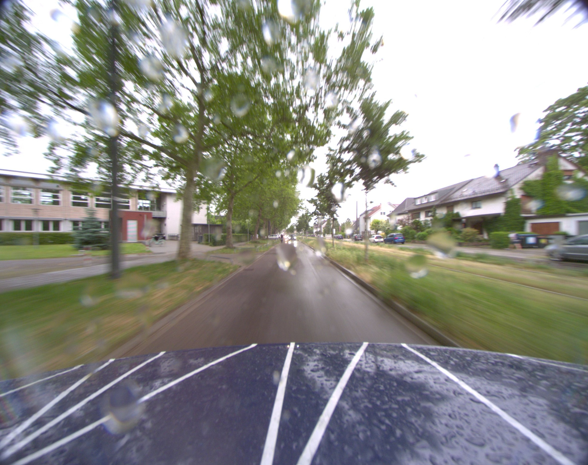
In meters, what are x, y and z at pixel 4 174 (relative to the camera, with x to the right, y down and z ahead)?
(-34.18, -6.83, 25.42)

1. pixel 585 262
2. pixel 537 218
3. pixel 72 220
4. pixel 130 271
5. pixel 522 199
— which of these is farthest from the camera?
pixel 72 220

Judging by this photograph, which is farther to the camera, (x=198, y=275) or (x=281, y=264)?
(x=281, y=264)

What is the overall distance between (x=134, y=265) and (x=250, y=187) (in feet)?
51.7

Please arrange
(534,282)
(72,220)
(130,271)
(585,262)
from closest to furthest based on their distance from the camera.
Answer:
1. (534,282)
2. (130,271)
3. (585,262)
4. (72,220)

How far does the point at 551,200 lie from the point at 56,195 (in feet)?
221

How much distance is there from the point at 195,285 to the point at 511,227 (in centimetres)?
3274

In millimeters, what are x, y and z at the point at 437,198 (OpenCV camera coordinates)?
(24839, -5789, 37678)

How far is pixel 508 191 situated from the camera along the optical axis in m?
24.8

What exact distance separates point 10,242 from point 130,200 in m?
15.0

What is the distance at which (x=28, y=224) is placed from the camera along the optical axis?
102 ft

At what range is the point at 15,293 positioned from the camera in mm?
5905

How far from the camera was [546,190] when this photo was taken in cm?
2425

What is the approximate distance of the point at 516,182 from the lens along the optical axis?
24791 millimetres

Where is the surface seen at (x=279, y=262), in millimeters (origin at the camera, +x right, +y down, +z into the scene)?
(-853, 1772, 12805)

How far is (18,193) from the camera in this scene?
31.1 metres

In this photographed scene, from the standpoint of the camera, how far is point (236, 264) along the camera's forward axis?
39.0ft

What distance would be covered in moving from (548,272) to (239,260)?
48.4 feet

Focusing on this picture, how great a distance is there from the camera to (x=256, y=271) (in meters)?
9.91

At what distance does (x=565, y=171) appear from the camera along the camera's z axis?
81.1 ft

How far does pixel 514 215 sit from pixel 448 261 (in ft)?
63.8

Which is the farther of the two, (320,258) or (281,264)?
(320,258)

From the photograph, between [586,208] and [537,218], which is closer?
[537,218]
